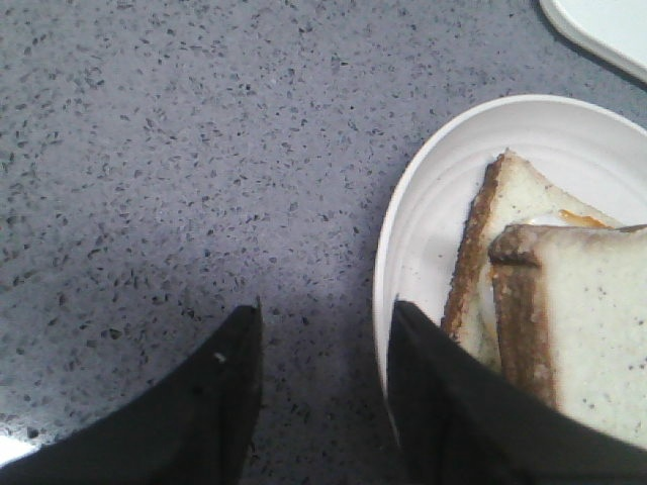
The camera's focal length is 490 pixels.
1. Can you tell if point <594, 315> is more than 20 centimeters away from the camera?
no
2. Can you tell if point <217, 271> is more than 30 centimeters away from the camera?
no
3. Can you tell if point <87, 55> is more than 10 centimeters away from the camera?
yes
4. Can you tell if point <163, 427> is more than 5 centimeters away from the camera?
yes
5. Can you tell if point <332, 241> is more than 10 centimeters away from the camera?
yes
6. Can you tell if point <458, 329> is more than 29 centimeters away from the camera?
no
